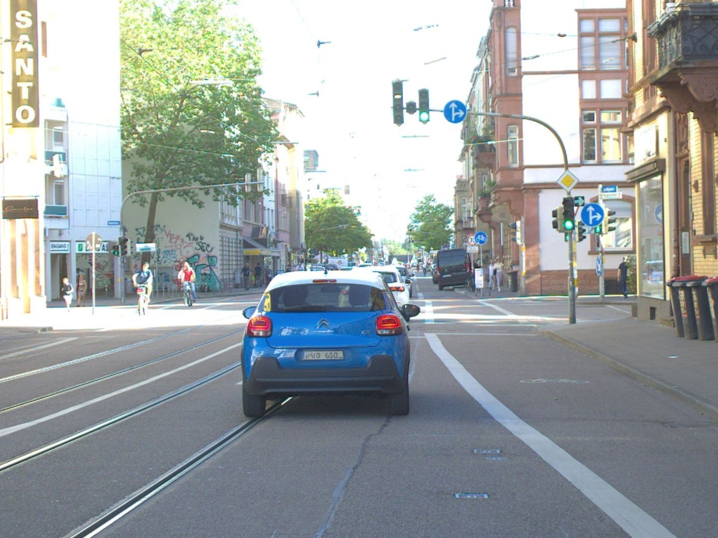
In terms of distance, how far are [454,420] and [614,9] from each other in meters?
60.3

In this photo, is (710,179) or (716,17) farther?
(710,179)

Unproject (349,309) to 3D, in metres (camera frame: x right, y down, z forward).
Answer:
(-0.09, 0.39, 16.96)

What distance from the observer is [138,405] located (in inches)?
780

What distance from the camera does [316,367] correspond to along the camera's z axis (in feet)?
54.5

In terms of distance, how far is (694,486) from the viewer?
12.2m

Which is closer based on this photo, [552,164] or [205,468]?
[205,468]

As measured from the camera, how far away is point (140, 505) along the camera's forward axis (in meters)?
11.6

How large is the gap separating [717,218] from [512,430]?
17.9 meters

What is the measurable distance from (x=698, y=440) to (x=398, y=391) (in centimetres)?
293

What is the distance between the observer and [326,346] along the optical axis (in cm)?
1686

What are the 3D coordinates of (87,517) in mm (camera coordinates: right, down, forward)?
(-1700, 1551, 10952)

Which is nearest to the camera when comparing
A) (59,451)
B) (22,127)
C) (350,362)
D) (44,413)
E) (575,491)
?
(575,491)

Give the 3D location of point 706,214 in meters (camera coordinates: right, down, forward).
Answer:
(7.13, -1.12, 35.81)

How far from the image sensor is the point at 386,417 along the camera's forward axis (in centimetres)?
1785

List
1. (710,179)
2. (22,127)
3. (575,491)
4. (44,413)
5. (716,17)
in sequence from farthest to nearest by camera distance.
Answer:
1. (22,127)
2. (710,179)
3. (716,17)
4. (44,413)
5. (575,491)

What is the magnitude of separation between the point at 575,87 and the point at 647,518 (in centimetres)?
6622

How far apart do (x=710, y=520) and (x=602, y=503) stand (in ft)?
2.97

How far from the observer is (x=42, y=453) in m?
14.8

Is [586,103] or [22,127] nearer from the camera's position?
[22,127]

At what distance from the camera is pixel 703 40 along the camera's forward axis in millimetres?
28932

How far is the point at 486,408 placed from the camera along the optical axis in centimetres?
1883

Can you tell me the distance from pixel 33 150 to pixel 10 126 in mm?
3972
